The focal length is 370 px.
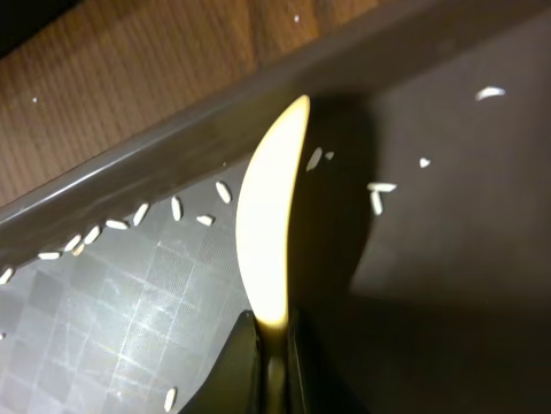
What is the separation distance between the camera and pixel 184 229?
0.11 meters

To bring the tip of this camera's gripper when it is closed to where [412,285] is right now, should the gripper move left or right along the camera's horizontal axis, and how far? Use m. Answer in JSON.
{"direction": "right", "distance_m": 0.038}

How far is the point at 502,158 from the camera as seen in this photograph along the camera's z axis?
0.09m

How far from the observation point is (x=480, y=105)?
91 mm

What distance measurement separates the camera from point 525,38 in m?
0.09

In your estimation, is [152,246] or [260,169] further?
[152,246]

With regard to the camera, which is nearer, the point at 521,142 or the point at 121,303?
the point at 521,142

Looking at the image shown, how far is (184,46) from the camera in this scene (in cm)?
10.8

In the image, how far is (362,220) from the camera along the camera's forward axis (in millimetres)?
97

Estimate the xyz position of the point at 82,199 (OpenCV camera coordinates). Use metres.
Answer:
(-0.055, -0.002, 0.105)

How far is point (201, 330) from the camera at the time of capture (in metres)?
0.11

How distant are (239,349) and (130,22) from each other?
99mm

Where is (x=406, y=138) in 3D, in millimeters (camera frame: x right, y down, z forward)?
(33, -17, 94)

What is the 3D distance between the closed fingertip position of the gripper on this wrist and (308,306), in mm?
15

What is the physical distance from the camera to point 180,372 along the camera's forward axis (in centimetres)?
10.9

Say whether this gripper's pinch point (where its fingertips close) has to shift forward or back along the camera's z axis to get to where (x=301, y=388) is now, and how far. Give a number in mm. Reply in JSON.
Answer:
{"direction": "back", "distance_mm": 34}

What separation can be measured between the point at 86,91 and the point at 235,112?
0.06 metres

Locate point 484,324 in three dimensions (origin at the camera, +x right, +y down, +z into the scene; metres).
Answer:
(0.052, 0.029, 0.093)

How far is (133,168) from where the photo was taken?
0.10 m

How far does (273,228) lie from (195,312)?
0.04 m

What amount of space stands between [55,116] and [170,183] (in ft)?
0.16

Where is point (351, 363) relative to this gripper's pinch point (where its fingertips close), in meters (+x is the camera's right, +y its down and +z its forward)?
(0.023, 0.007, 0.005)

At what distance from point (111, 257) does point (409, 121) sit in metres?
0.09

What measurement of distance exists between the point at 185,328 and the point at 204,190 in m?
0.04
